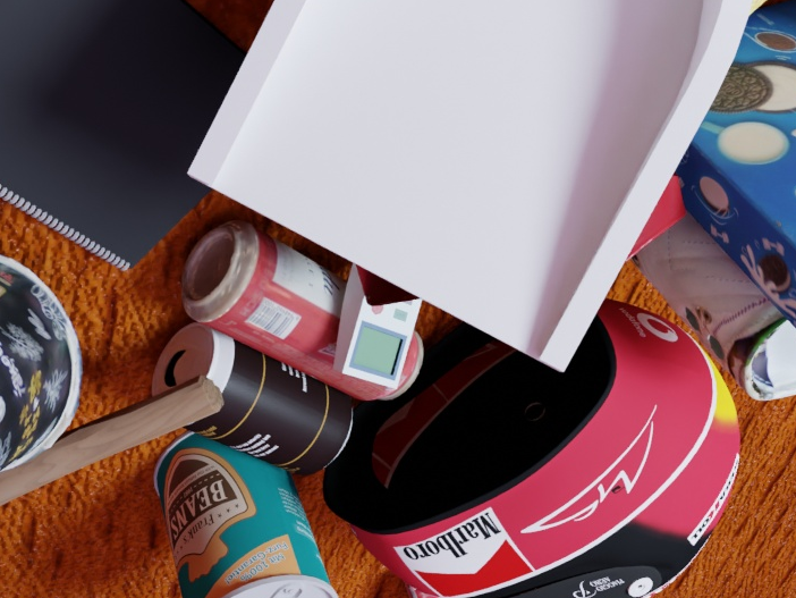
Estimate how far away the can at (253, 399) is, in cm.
69.9
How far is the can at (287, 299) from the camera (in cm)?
67.2
